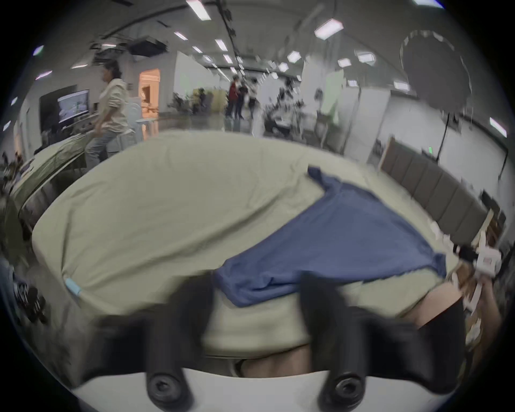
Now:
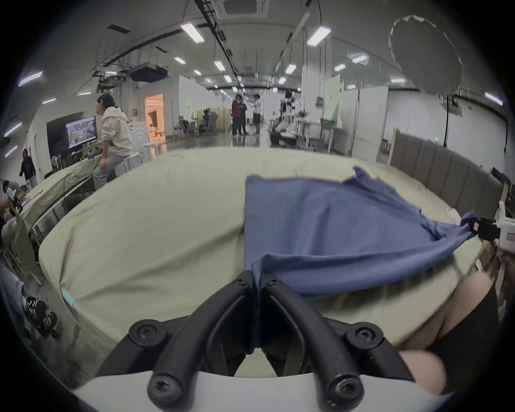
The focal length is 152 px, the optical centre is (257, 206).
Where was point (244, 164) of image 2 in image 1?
[242, 153]
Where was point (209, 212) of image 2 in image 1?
[213, 202]
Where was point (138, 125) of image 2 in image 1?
[132, 101]
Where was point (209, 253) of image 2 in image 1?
[217, 242]
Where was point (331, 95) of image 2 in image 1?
[332, 89]
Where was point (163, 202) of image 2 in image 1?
[166, 188]
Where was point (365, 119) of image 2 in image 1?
[362, 119]
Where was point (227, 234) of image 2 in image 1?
[232, 225]
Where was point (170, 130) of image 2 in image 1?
[163, 107]
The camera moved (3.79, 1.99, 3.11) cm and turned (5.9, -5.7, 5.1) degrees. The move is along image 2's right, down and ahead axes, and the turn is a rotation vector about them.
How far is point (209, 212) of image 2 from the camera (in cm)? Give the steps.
In image 1: (213, 202)
Lens distortion: small
With the camera's turn undone = (213, 202) rotated by (-5.9, 5.7, -5.1) degrees = (229, 221)
Shift in x = 229 − 209 = 20 px
Pixels from centre = 229 − 257 = -28 px
Depth = (focal length × move right − pixels from centre × move ahead) ÷ shift = (152 × 3.79 − (-28) × 3.11) ÷ 20 = (576.08 − (-87.08)) ÷ 20 = 663.16 ÷ 20 = 33.2 cm
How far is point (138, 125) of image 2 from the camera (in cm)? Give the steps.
In image 1: (132, 101)
Lens distortion: too large to triangulate
Depth ≈ 174.9 cm
